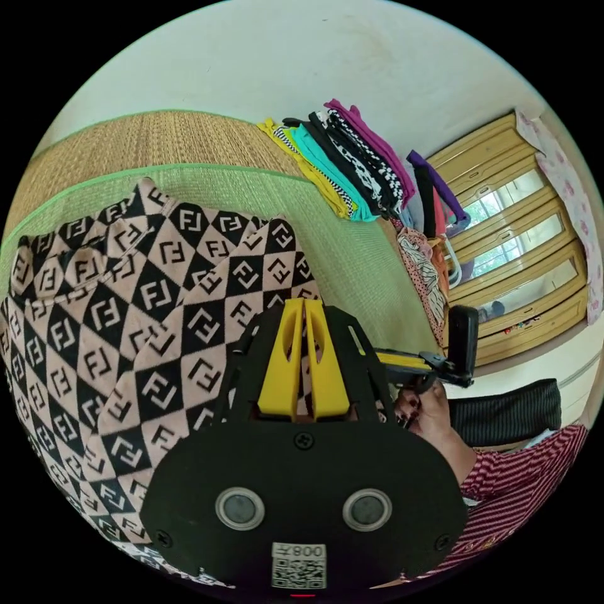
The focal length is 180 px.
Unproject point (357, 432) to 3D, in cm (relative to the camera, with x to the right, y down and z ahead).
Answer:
(1.7, 4.1, 4.9)

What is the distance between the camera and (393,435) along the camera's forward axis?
4.6cm

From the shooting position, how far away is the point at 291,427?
0.051 metres

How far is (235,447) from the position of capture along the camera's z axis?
0.144 ft

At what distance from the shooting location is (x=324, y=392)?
0.069 meters

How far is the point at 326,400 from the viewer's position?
0.217ft

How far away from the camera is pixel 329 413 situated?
63mm

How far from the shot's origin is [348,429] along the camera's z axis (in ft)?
0.164

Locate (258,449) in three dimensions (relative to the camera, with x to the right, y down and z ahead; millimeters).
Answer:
(-15, 44, 44)

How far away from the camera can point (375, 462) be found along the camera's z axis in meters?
0.040

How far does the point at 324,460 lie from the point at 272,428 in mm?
20

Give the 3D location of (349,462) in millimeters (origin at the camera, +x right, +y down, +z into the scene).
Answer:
(13, 47, 41)

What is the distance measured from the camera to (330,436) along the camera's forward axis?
48 millimetres
